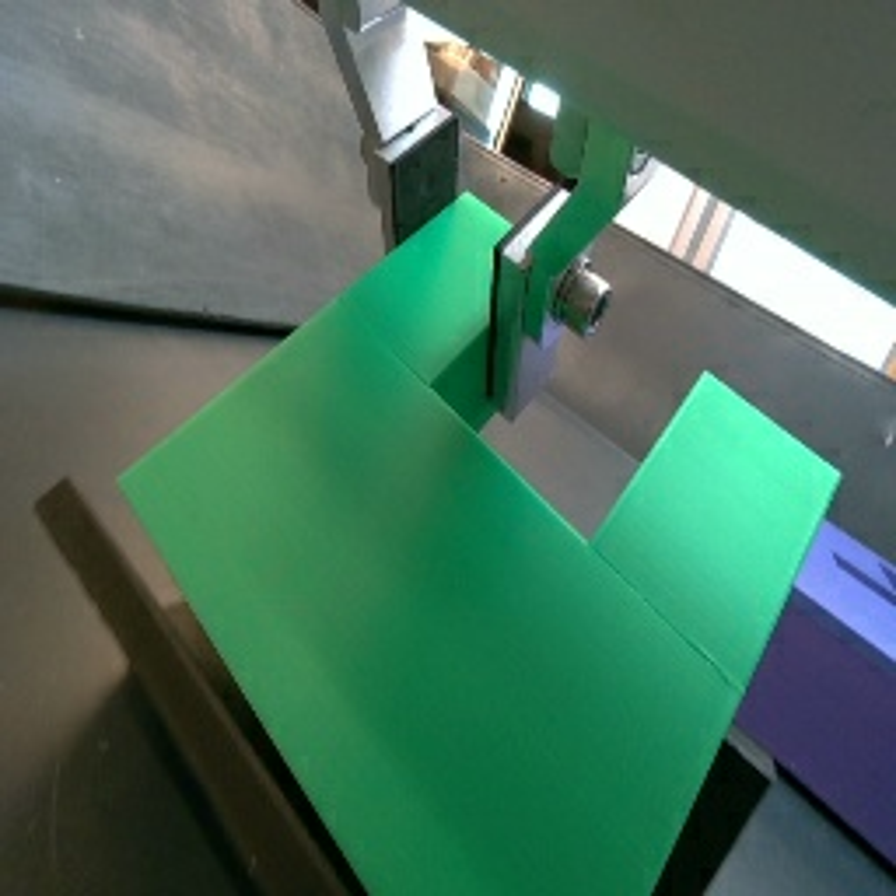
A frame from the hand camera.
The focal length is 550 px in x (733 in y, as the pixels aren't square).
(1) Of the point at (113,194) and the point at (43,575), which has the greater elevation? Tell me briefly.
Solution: The one that's higher is the point at (113,194).
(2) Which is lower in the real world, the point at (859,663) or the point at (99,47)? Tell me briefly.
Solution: The one that's lower is the point at (859,663).
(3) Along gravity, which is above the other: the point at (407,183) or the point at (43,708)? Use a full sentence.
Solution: Of the point at (407,183) and the point at (43,708), the point at (407,183) is higher.
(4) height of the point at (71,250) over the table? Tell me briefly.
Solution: The point at (71,250) is 1.9 cm above the table.
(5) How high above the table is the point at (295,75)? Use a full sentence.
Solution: Relative to the table, the height of the point at (295,75) is 10.9 cm.
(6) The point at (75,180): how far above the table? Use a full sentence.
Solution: Relative to the table, the height of the point at (75,180) is 3.7 cm.
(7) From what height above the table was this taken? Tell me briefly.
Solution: The lens's height over the table is 9.9 cm.
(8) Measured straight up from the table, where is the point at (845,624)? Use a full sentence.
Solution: Relative to the table, the height of the point at (845,624) is 5.3 cm.
